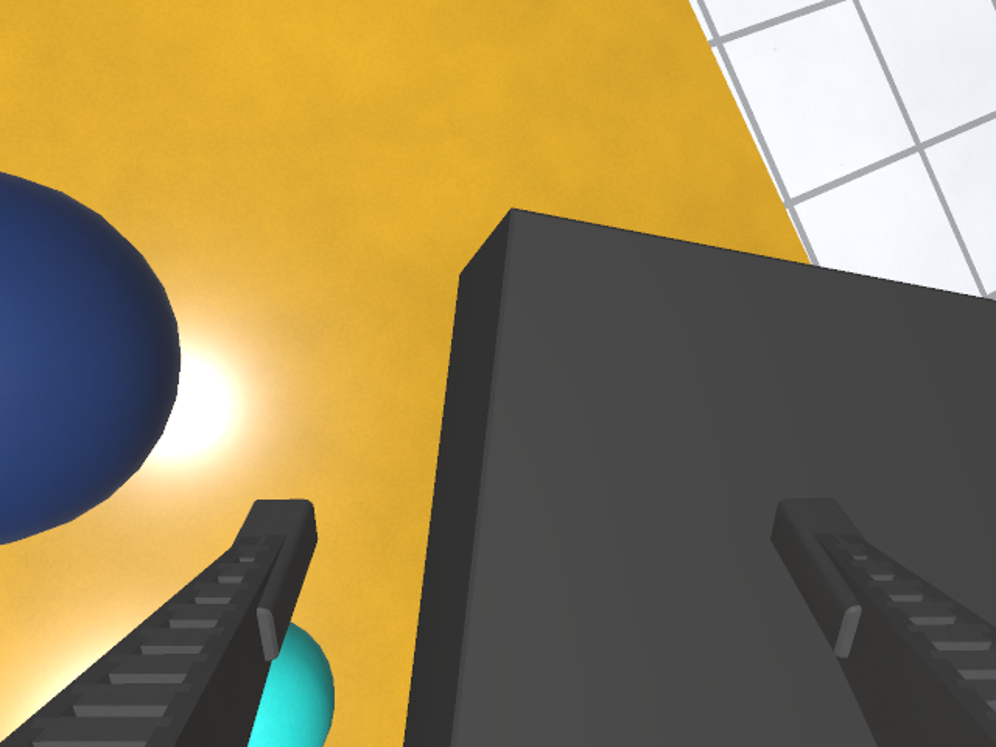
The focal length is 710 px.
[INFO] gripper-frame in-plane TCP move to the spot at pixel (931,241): 5.5 inches right / 0.5 inches up
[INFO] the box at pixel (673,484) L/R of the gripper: right
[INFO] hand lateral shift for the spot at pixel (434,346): 1.0 inches left
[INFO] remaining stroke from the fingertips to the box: 0.8 inches
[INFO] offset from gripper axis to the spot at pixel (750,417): 1.8 inches right / 0.1 inches up
